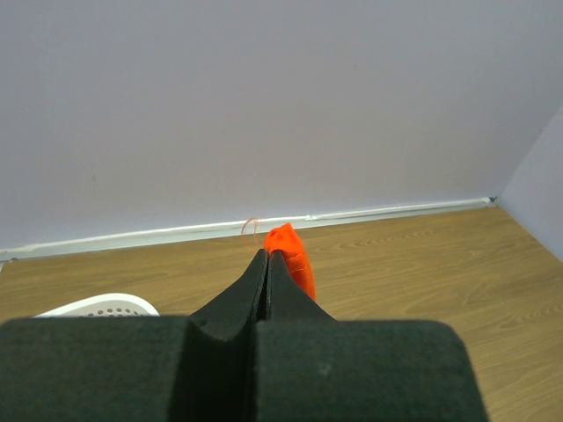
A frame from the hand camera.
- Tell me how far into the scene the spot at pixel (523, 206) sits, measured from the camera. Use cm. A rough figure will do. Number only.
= 88
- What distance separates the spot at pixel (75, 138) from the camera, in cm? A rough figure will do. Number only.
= 52
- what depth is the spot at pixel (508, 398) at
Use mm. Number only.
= 515
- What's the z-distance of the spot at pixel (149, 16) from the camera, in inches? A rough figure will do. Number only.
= 18
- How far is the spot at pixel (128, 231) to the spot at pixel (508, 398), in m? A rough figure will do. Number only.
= 0.71
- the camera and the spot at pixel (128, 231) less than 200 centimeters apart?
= Yes
